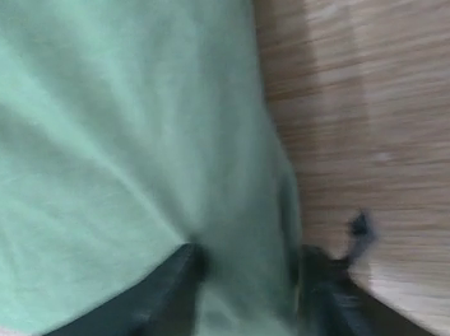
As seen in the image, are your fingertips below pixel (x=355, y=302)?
no
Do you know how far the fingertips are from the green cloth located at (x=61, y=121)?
around 7.8 centimeters
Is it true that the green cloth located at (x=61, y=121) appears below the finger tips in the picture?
no
